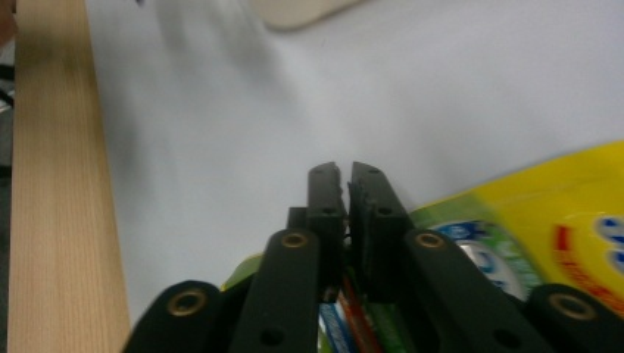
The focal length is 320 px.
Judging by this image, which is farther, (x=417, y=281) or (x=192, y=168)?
(x=192, y=168)

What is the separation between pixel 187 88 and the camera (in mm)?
171

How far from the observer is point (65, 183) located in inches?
7.16

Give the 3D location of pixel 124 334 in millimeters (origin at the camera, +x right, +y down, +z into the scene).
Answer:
(-85, 72, 144)

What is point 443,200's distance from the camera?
0.12 m

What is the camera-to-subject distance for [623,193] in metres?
0.10

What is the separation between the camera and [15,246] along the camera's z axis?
0.17 meters

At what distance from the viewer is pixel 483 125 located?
0.14 meters

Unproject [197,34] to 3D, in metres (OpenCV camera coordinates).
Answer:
(-0.067, -0.083, 0.187)

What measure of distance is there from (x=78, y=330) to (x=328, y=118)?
15.3cm

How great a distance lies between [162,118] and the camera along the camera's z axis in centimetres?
16.7

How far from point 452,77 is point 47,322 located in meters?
0.22

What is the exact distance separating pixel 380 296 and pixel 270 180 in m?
0.08

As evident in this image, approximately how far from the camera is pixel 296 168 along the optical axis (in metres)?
0.14

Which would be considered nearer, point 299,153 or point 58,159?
point 299,153

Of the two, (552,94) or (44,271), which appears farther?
(44,271)

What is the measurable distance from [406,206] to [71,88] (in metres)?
0.23
